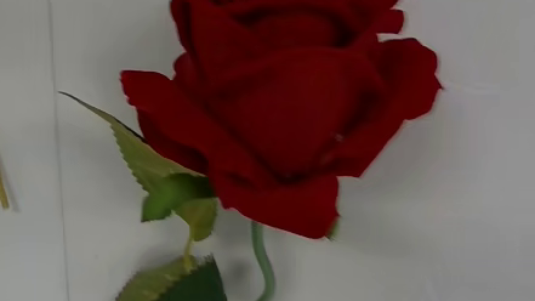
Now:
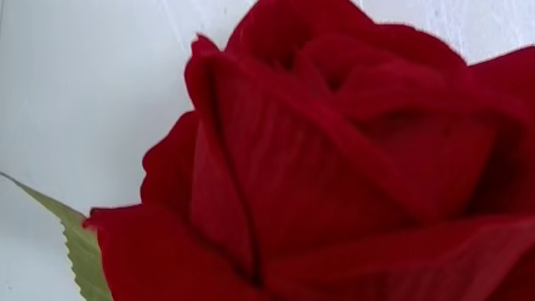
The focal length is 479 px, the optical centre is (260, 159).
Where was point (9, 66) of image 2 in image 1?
[59, 17]
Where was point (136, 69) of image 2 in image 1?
[157, 5]
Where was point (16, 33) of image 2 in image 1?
out of view
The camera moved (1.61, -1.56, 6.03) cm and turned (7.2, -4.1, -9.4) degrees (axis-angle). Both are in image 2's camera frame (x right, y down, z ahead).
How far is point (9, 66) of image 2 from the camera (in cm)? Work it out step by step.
Match in image 1: (59, 17)
Lens distortion: small
With the camera's turn undone = (59, 17) rotated by (-7.2, 4.1, 9.4) degrees = (123, 57)
Parallax in x = 123 − 9 = 114 px
Pixels from centre = 123 − 260 = -137 px
Depth = (focal length × move right − pixels from centre × move ahead) ÷ parallax = (479 × 1.61 − (-137) × 6.03) ÷ 114 = (771.19 − (-826.11)) ÷ 114 = 1597.3 ÷ 114 = 14.0 cm
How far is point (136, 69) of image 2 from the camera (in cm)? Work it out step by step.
Match in image 1: (157, 5)
Lens distortion: small
With the camera's turn undone = (157, 5) rotated by (-7.2, 4.1, 9.4) degrees = (215, 59)
Parallax in x = 215 − 136 = 79 px
Pixels from centre = 215 − 260 = -45 px
Depth = (focal length × move right − pixels from centre × move ahead) ÷ parallax = (479 × 1.61 − (-45) × 6.03) ÷ 79 = (771.19 − (-271.35)) ÷ 79 = 1042.54 ÷ 79 = 13.2 cm
